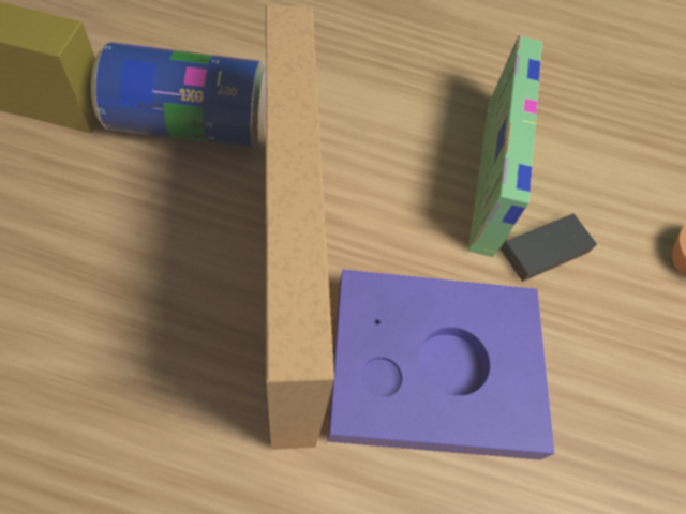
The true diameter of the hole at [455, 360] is 4.7 cm.
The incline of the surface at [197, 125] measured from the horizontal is 81 degrees.
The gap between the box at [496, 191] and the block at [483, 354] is 3.5 cm.
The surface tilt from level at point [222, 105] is 48 degrees.
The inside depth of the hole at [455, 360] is 1.5 cm.
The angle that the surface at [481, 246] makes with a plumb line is 0 degrees.
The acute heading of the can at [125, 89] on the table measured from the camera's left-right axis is 4 degrees.
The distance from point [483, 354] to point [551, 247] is 10.8 cm.
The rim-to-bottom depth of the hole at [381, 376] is 0.5 cm.
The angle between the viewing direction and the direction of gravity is 29 degrees.
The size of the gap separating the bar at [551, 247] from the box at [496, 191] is 0.5 cm.
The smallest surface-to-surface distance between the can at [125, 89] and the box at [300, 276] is 0.8 cm.
